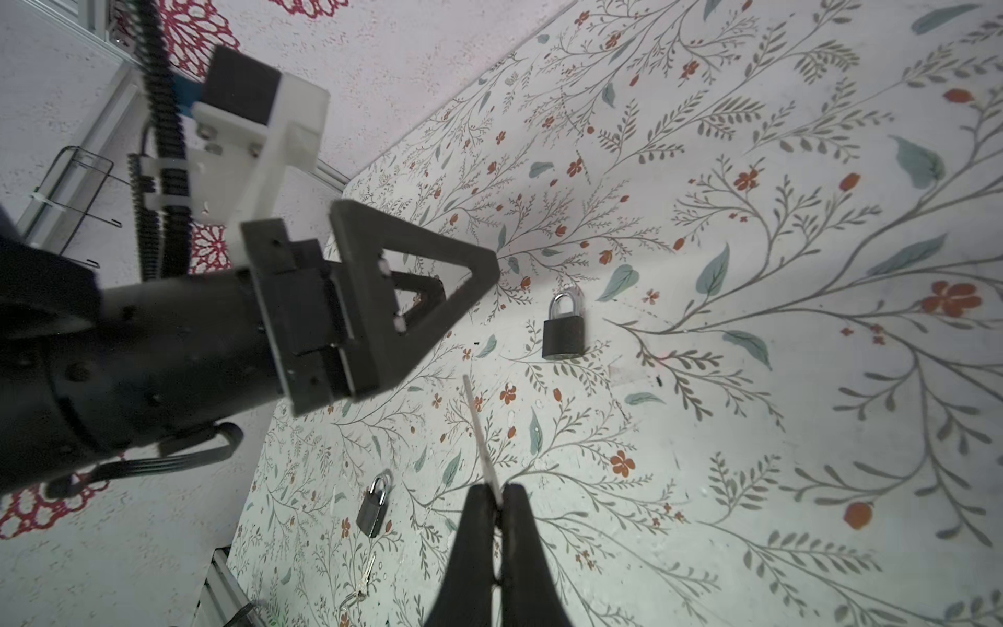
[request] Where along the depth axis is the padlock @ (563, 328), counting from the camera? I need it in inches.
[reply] 10.4in
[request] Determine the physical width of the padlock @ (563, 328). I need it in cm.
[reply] 3.2cm
